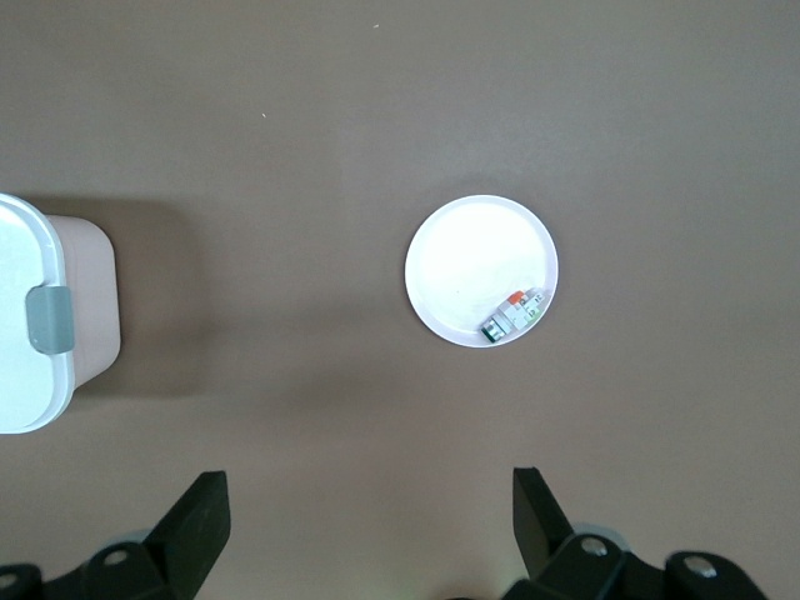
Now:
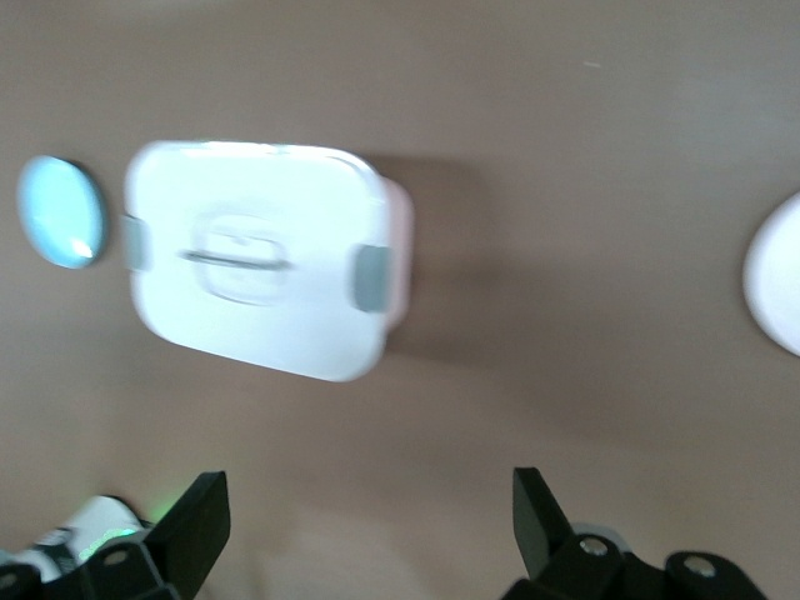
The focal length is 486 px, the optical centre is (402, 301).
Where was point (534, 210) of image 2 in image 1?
[233, 242]
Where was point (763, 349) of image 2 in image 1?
[428, 341]
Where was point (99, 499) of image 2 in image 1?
out of view
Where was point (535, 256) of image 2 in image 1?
[240, 284]
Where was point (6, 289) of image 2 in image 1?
out of view
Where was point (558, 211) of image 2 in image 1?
[254, 242]
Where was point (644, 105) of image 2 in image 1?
[310, 149]
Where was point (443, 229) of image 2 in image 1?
[150, 265]
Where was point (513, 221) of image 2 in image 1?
[215, 254]
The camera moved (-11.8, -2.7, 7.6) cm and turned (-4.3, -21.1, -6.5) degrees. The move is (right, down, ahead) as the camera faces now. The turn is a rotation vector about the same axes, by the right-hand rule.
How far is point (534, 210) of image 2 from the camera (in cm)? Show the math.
In image 1: (233, 242)
Lens distortion: small
With the camera's turn undone = (233, 242) rotated by (4.3, 21.1, 6.5) degrees = (427, 200)
Shift in x = 427 - 534 = -107 px
Pixels from centre = 427 - 402 = 25 px
Depth = (focal length * move right - pixels from centre * move ahead) / shift = (486 * (-11.8) - 25 * 7.6) / (-107) = (-5734.8 - 190) / (-107) = -5924.8 / (-107) = 55.4 cm
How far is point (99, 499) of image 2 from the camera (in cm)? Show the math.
In image 1: out of view, so can't triangulate
Depth ~ 94.8 cm
